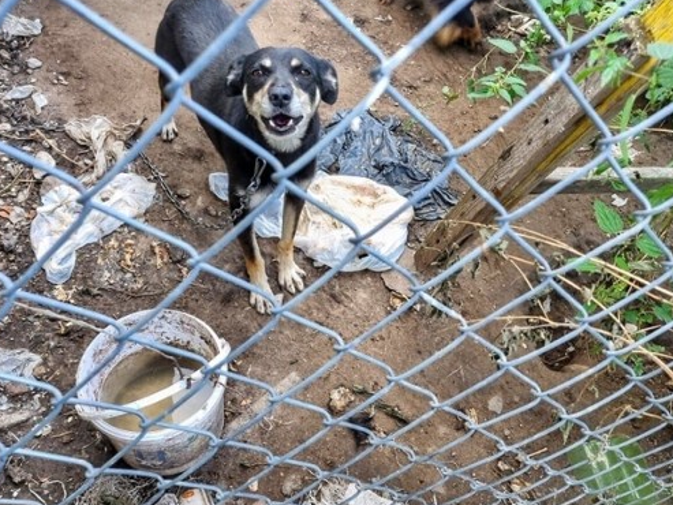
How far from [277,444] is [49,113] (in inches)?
95.4

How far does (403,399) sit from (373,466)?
0.39 m

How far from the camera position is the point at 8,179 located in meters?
3.59

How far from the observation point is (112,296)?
131 inches

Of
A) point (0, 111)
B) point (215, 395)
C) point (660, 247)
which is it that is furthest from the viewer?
point (0, 111)

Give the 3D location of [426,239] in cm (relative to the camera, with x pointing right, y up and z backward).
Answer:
(46, 7, -350)

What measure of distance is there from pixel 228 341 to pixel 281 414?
19.0 inches

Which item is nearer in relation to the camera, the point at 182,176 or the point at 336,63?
the point at 182,176

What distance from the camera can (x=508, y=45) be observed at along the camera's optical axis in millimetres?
2154

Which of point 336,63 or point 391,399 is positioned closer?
point 391,399

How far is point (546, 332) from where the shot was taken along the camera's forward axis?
3170 mm

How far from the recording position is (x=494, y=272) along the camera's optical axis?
3.65 metres

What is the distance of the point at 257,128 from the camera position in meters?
3.06

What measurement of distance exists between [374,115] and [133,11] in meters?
1.88

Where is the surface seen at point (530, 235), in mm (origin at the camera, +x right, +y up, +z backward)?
(577, 50, -2044)

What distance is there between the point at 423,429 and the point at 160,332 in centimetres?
123

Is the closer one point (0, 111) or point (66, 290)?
point (66, 290)

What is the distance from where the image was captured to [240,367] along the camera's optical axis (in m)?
3.19

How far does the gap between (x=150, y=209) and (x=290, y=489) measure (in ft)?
5.70

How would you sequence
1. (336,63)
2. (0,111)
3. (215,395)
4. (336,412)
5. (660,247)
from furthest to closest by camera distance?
(336,63)
(0,111)
(336,412)
(215,395)
(660,247)

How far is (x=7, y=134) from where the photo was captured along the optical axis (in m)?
3.79

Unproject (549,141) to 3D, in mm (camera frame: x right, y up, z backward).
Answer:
(743, 388, -2406)

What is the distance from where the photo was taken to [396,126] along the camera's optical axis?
14.3ft
